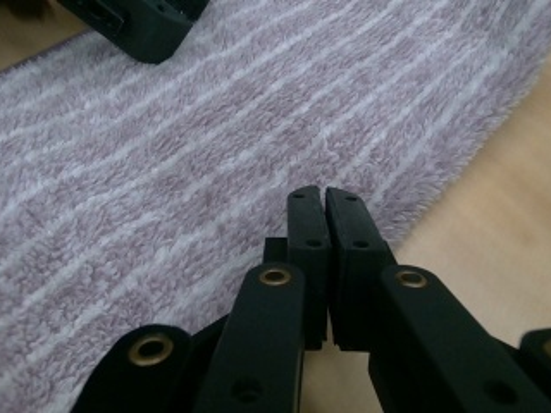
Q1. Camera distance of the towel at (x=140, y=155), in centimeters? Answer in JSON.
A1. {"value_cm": 11.4}

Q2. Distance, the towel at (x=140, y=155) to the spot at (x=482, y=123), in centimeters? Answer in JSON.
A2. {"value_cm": 11.3}

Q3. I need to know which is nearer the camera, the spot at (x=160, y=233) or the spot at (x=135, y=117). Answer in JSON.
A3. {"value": "spot at (x=160, y=233)"}

